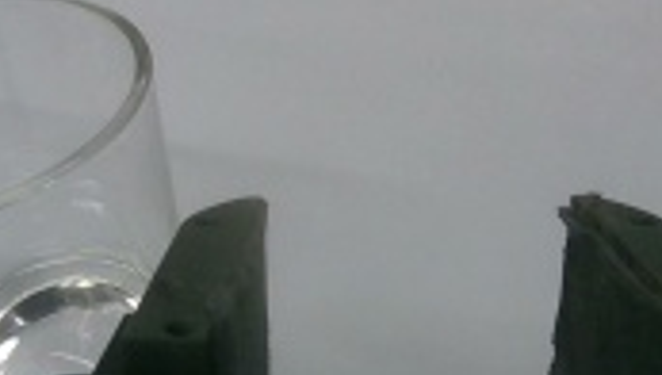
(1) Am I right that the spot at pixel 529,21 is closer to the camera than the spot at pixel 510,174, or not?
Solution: No.
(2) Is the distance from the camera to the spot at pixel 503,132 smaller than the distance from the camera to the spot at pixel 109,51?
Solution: No.
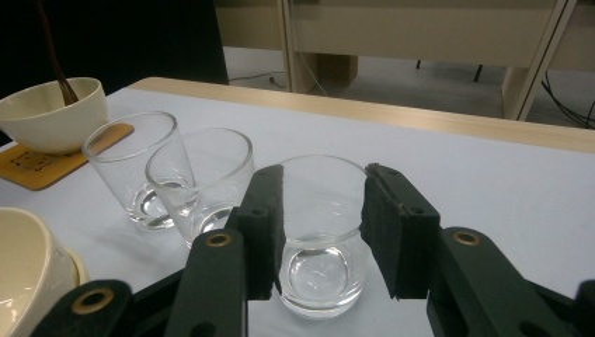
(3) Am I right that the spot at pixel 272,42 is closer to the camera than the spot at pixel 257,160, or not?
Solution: No.
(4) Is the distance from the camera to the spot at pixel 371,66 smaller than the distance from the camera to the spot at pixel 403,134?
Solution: No.
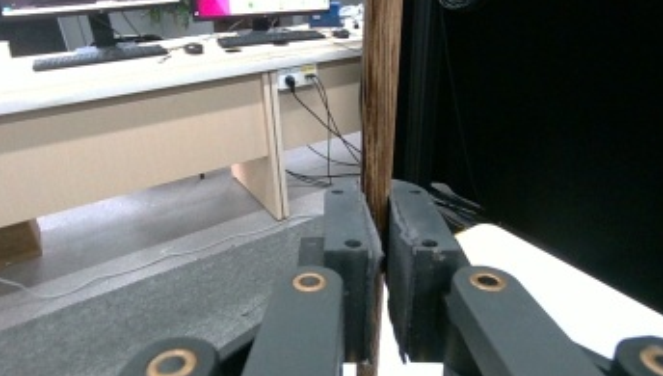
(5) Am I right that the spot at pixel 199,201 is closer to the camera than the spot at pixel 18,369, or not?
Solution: No.
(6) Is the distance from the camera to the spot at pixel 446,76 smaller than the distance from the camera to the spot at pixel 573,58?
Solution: No.
